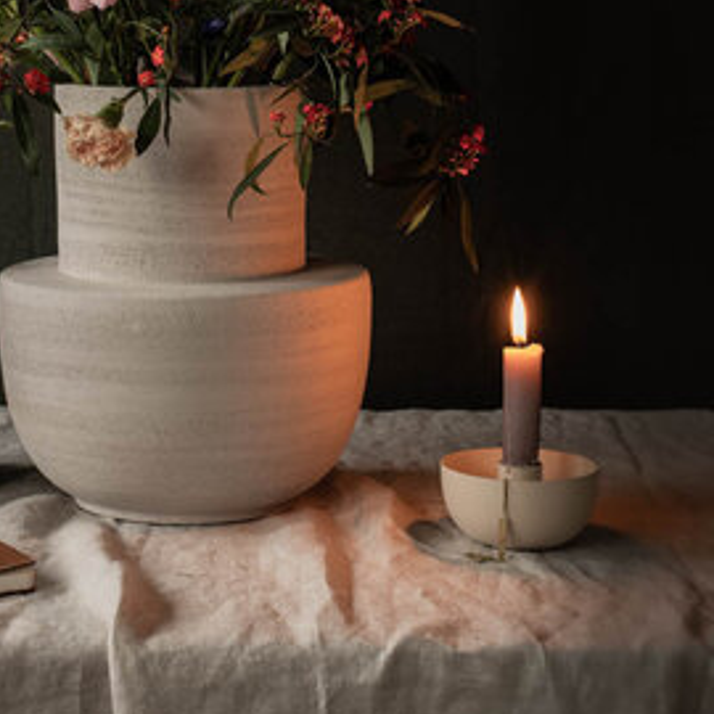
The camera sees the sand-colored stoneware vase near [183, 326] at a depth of 1.48 m.
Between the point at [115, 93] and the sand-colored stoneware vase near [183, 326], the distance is 0.15 m.
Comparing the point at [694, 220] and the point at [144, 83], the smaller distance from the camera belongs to the point at [144, 83].
